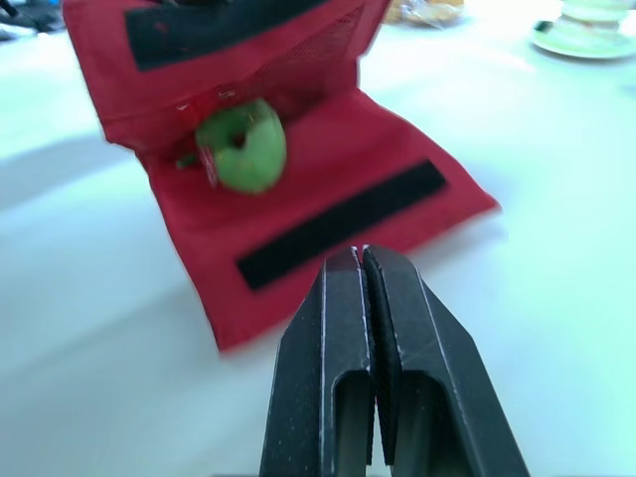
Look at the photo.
Measured from the camera, the surface at (x=299, y=325) is 68 mm away.
The distance from the camera to the surface at (x=317, y=101) comes out to 262 mm.
Measured in 3D, the distance from the surface at (x=228, y=349) to the surface at (x=317, y=101) is 171 mm.
The camera sees the surface at (x=462, y=362) at a depth of 61 mm.
